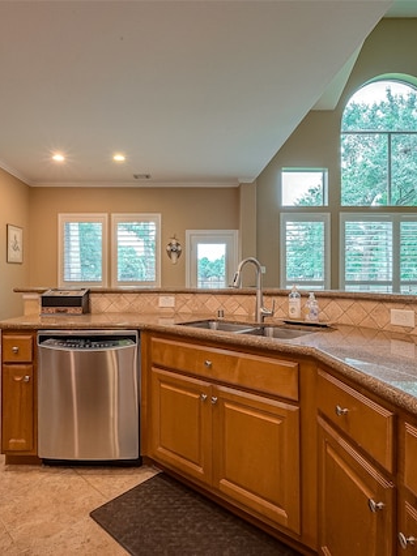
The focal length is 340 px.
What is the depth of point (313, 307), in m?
1.859
